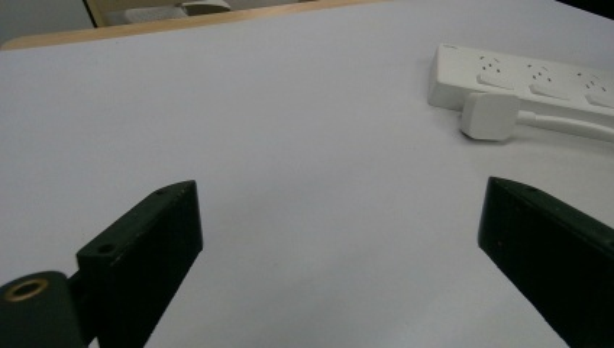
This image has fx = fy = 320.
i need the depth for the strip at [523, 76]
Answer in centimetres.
It's roughly 28.5 cm from the lens.
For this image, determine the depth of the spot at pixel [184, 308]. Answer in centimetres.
I'd estimate 15.3 cm.
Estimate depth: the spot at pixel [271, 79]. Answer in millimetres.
Roughly 311 mm from the viewpoint.
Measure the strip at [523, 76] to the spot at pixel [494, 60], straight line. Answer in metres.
Looks like 0.034 m.
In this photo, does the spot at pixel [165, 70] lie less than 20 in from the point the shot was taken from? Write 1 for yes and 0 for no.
1
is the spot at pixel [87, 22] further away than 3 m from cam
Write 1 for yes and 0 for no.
0
